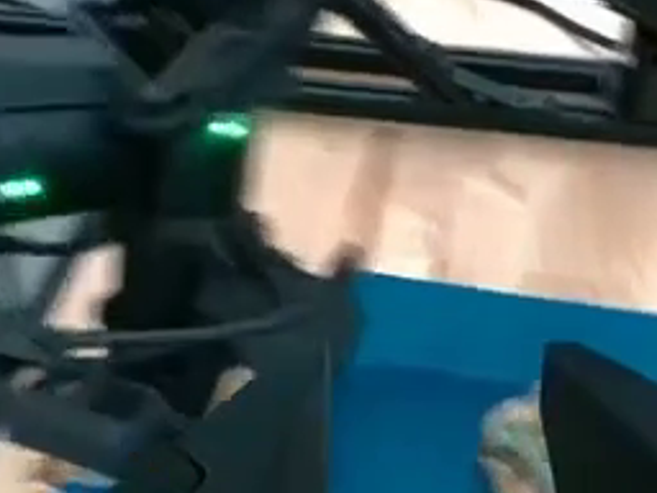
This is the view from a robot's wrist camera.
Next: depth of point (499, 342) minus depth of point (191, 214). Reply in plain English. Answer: Around 11.2 cm, I think.
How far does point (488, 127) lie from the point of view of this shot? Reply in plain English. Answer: It's 60.0 cm away.
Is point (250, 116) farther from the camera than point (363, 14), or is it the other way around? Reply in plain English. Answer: Point (363, 14), I'd say.
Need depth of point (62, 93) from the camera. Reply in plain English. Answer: Approximately 28.7 cm.
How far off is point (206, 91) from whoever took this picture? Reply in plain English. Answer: 28.8 cm, roughly.
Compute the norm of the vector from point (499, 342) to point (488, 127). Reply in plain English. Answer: It comes to 21.1 cm.
